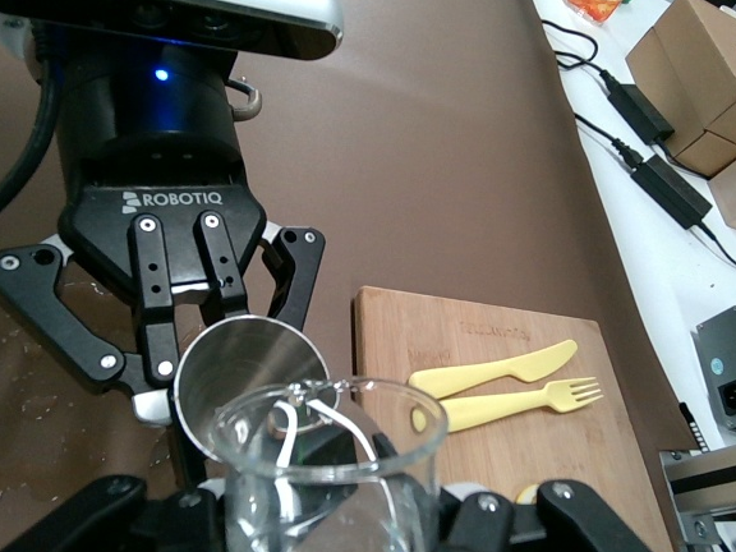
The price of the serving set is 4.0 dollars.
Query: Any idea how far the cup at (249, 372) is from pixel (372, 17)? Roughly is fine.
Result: 58 cm
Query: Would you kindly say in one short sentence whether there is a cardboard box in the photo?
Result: Yes, there is a cardboard box at the upper right.
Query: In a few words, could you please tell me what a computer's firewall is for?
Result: Blocking unwanted network traffic
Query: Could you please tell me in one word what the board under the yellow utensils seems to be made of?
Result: Wood
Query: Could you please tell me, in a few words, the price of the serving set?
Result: 4.0 dollars
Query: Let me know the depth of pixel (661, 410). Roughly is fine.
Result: 45 cm
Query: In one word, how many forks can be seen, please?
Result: One
